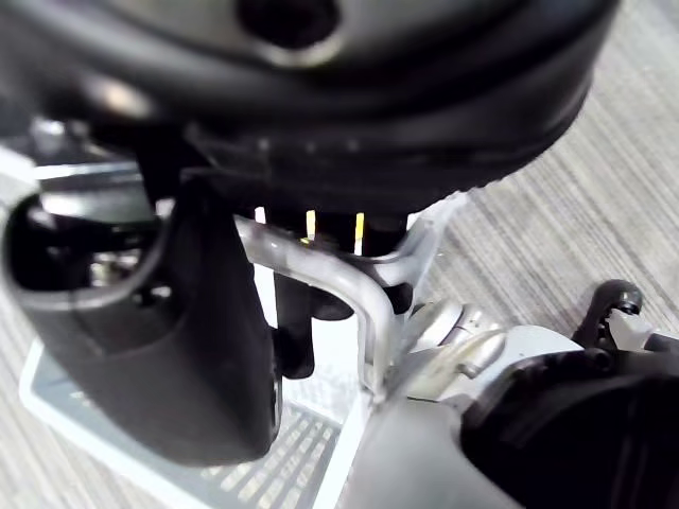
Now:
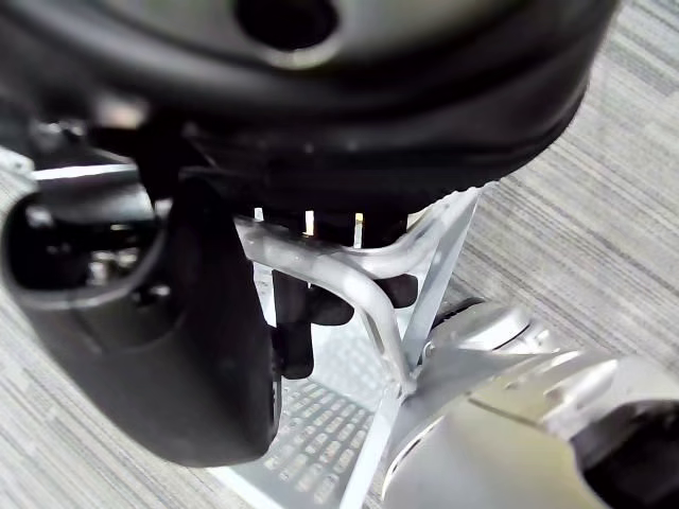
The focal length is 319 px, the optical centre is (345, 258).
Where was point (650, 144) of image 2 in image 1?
out of view
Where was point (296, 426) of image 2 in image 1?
hidden
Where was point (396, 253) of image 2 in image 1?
moved
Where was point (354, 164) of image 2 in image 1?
on the gripper
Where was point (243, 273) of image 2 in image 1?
on the gripper
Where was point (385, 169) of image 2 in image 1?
on the gripper
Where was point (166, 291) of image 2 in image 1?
on the gripper
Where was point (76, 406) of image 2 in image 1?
hidden
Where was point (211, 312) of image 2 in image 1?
on the gripper
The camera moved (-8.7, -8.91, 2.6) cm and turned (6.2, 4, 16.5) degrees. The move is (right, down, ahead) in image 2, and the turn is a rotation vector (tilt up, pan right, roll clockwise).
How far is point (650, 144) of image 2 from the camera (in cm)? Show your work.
In image 1: out of view, so can't triangulate
Depth ~ 55.2 cm
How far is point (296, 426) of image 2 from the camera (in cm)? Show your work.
In image 1: hidden, so can't triangulate
Depth ~ 27.8 cm
